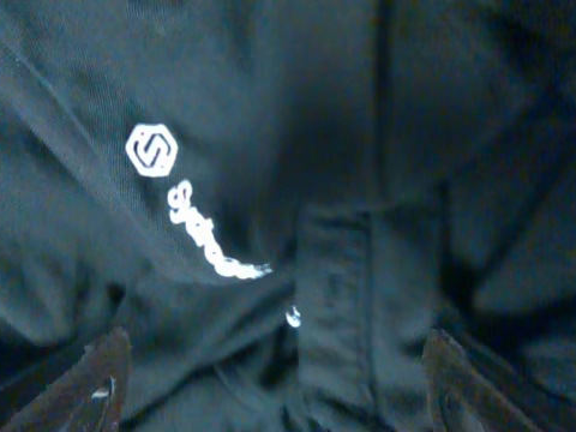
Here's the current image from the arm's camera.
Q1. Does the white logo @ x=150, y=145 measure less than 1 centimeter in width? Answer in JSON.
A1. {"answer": false}

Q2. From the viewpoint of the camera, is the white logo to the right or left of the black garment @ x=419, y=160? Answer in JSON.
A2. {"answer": "left"}

